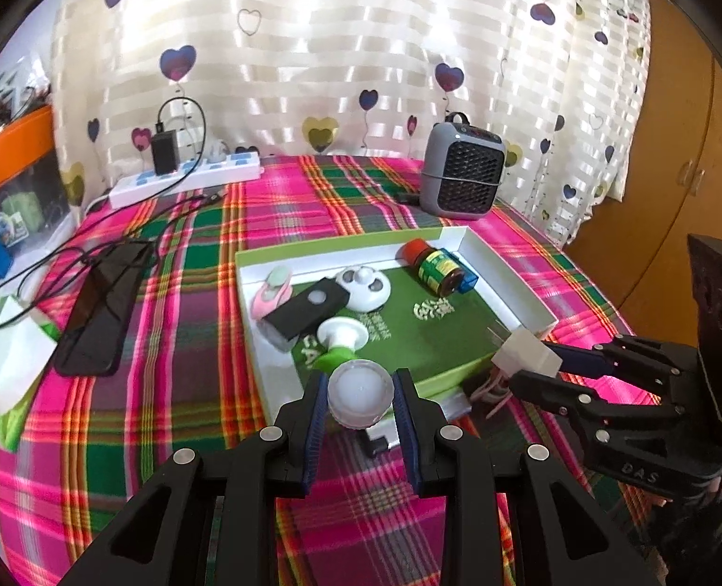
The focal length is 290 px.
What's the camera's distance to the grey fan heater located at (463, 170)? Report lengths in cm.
33 cm.

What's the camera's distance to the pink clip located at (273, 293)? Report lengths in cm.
21 cm.

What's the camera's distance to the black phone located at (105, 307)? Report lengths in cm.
18 cm.

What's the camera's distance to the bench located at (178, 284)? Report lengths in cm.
22 cm.

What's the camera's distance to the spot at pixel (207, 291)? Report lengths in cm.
22 cm.

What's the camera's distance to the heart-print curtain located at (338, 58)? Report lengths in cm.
38 cm.

